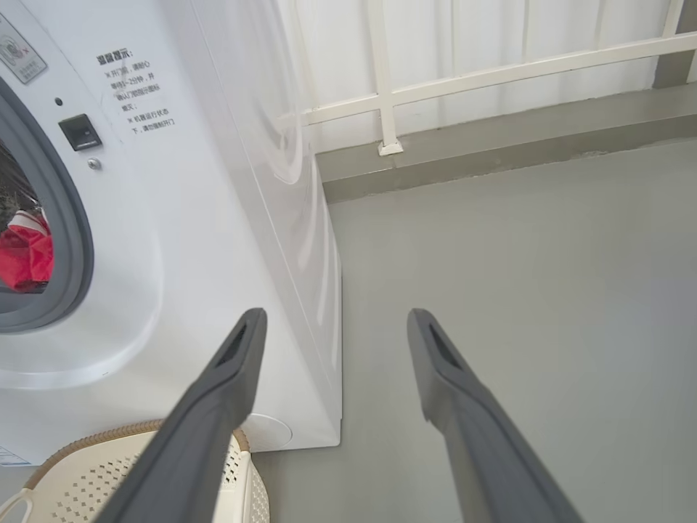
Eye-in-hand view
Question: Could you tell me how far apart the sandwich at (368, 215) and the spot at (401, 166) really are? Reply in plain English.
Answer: I can't answer that: there isn't a sandwich in the photo.

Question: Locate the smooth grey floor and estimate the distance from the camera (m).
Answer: (587, 290), 0.628 meters

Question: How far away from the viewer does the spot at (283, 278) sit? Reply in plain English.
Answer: I'd estimate 0.327 meters.

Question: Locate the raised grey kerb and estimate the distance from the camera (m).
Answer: (550, 131), 0.983 meters

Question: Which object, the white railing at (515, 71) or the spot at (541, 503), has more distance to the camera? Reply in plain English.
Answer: The white railing at (515, 71) sits farther back.

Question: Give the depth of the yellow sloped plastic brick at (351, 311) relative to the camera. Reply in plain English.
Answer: There isn't a yellow sloped plastic brick in this view.

